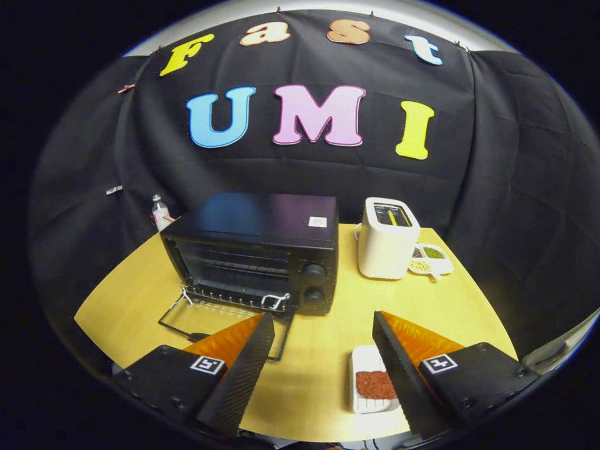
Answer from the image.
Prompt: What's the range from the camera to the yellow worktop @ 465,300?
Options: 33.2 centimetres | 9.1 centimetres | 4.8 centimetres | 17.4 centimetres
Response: 33.2 centimetres

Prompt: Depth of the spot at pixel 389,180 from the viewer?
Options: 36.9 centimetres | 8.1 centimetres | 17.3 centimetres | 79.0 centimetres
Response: 79.0 centimetres

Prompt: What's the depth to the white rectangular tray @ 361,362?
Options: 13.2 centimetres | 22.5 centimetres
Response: 22.5 centimetres

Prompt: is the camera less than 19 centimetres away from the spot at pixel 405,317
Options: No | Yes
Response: No

